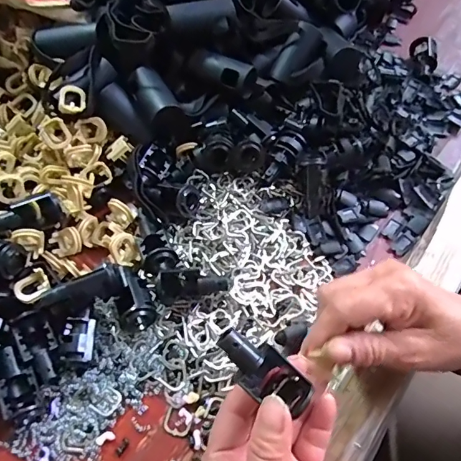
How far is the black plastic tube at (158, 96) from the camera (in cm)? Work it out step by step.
Opposite edges: (136, 68), (179, 134)
Actual size ≈ 7.1 cm
Size in pixels = √((179 - 136)² + (134 - 68)²) = 79 px
Focal length ≈ 430 px
Distance from the camera = focal length × actual size / size in pixels = 430 × 7.1 / 79 = 38.6 cm
